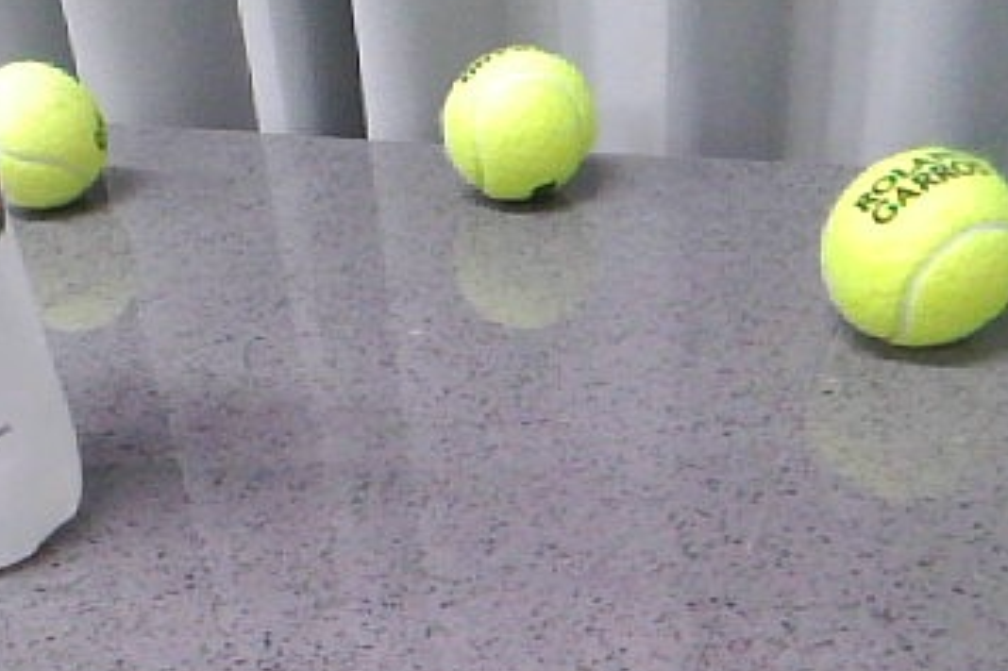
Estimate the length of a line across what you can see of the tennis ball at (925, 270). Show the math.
Real size ≈ 6.2 cm
Edge pixels: (925, 148), (925, 343)
Size in pixels = 343 − 148 = 195 px
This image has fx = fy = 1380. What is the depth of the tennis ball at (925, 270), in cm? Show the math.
Depth = focal length × real size / size in pixels = 1380 × 6.2 / 195 = 43.9 cm
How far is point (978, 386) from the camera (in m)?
0.451
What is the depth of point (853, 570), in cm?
38.0
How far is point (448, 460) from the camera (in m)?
0.449
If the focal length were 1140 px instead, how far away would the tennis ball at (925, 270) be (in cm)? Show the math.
Depth = focal length × real size / size in pixels = 1140 × 6.2 / 195 = 36.2 cm
